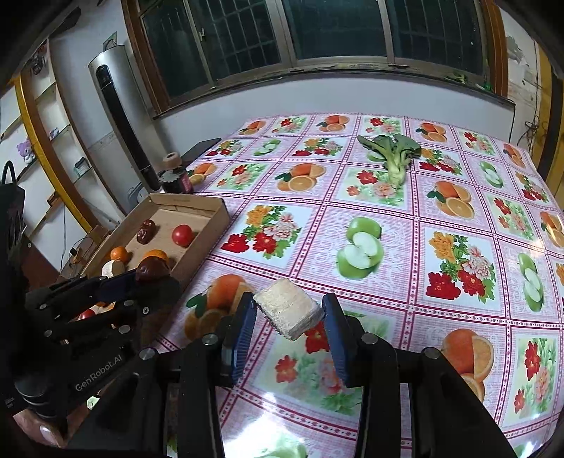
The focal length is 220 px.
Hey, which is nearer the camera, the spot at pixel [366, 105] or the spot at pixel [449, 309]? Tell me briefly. The spot at pixel [449, 309] is closer to the camera.
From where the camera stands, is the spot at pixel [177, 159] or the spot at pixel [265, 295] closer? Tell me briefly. Going with the spot at pixel [265, 295].
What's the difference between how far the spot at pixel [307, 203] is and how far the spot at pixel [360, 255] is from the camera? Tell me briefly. 7.3 centimetres.
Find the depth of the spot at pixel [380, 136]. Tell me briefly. Roughly 36.1 centimetres from the viewpoint.
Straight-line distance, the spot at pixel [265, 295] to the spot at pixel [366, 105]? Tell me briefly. It comes to 127.8 centimetres.
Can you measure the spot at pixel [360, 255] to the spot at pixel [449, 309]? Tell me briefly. Around 11.2 centimetres.
